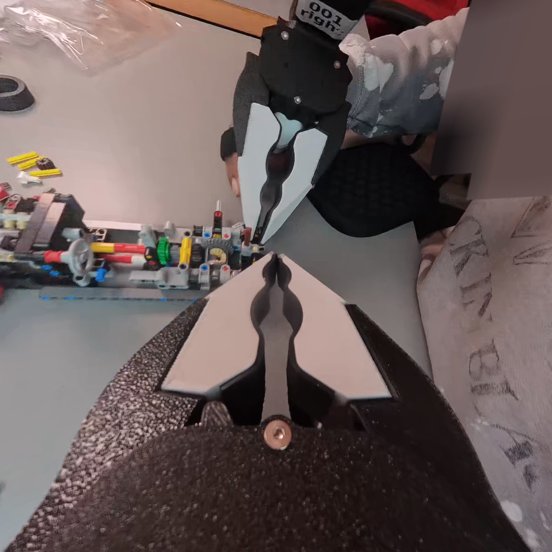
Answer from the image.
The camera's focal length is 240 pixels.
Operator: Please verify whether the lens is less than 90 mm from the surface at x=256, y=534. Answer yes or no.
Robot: yes
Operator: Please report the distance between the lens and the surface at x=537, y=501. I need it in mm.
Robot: 130
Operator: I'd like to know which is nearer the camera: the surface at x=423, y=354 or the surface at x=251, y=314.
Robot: surface at x=251, y=314
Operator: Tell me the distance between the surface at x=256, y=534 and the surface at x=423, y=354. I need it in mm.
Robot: 234
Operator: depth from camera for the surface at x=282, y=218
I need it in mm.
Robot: 201
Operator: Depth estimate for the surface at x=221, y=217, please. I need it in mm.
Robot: 205
